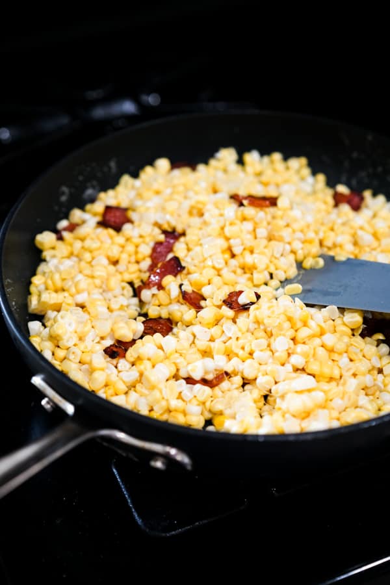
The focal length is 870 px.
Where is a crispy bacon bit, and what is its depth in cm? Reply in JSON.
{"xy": [255, 200], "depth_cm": 62.3}
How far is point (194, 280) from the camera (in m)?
0.573
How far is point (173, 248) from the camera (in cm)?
61.2
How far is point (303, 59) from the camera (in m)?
0.809
